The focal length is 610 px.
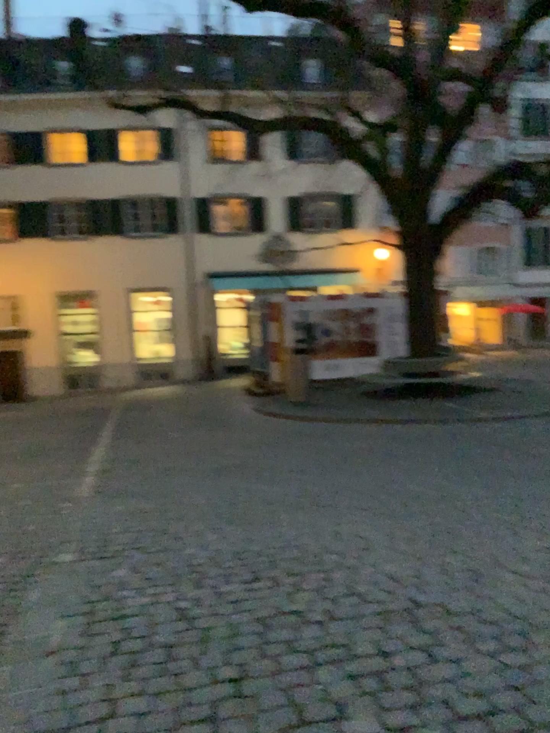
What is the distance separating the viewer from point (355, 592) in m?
3.24

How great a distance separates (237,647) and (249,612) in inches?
13.1

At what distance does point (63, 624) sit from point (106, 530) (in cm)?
149

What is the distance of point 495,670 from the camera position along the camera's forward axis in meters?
2.45

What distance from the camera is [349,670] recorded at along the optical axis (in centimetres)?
249

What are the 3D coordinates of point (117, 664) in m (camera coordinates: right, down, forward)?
(-0.68, 1.33, 2.65)

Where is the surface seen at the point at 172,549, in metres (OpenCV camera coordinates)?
(-0.67, 1.27, 4.05)

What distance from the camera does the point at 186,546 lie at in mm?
4090

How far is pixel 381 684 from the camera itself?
2.38 m

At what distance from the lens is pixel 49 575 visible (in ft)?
12.2

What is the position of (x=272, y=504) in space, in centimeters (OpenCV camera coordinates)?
(-1, 118, 497)

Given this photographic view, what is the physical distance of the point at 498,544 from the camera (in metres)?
3.88

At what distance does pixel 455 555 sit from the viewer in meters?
3.71

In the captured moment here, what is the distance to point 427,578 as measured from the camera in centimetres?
339
